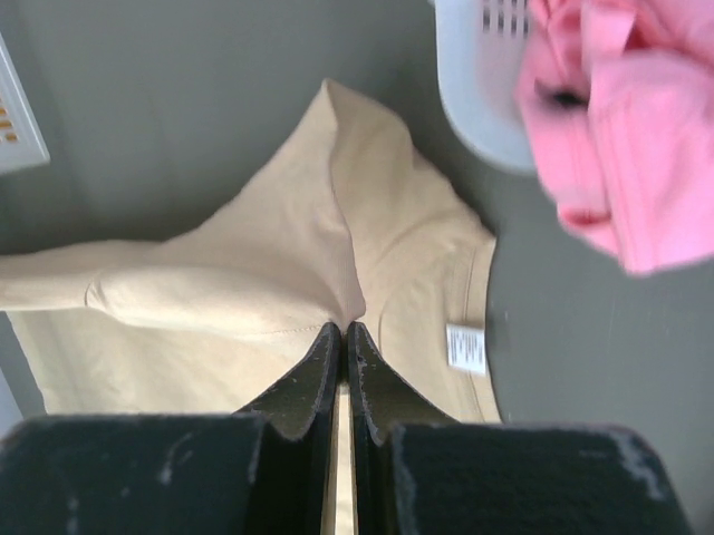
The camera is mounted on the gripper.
[request] Please report the distance between the lens and pixel <480, 305>. Answer in cm.
[reply] 30.0 cm
[request] What distance separates pixel <280, 483> from the camera, in cm?
[reply] 3.8 cm
[request] Which is farther from the spot the photo was taken from, pixel <507, 216> or pixel <162, 211>?
[reply] Pixel <162, 211>
